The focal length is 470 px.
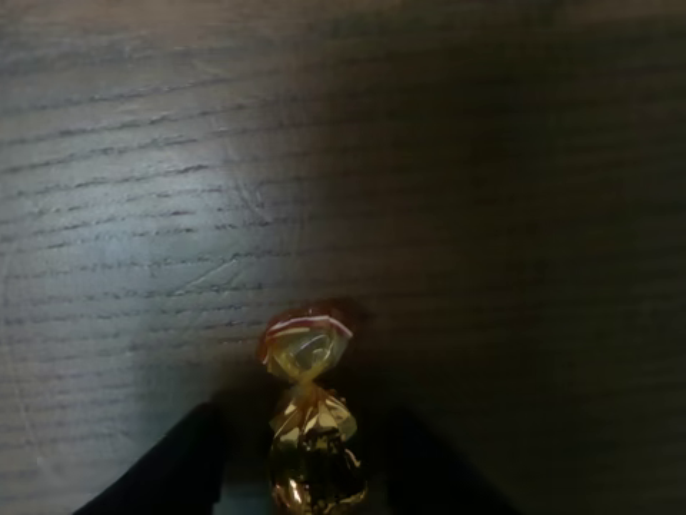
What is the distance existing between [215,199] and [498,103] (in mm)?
58

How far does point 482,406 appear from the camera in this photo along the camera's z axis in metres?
0.101

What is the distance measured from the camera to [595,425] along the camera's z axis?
10.4cm

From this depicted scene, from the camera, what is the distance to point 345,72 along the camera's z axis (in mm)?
89

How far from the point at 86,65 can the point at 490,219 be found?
0.272 feet

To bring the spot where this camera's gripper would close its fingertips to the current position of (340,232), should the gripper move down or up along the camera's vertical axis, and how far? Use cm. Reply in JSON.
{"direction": "up", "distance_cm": 3.6}

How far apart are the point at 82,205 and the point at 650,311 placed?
0.118 meters

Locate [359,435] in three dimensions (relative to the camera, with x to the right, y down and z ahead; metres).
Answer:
(0.003, 0.030, 0.079)

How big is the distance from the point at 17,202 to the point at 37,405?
0.137 feet

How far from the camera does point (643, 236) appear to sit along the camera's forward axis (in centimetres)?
9.9

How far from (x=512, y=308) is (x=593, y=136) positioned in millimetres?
37

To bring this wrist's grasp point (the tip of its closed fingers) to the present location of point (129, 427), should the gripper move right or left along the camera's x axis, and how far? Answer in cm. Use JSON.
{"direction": "left", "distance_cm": 3.8}

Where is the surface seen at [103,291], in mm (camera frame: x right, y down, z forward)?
(-48, 7, 90)

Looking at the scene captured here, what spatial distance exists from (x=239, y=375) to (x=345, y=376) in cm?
2.2

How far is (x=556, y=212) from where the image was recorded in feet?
0.318

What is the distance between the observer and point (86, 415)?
93 millimetres

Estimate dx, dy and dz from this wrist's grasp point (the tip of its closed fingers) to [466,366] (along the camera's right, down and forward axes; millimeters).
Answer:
(33, -9, 1)

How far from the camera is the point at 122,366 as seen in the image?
0.092 meters

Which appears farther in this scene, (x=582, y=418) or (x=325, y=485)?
(x=582, y=418)

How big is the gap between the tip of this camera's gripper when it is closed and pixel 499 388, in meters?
0.040

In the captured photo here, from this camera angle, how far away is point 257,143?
0.291ft

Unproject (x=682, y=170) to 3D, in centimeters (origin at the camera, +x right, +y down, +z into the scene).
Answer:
(6.7, -1.7, 9.8)

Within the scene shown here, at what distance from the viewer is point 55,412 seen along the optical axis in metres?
0.092
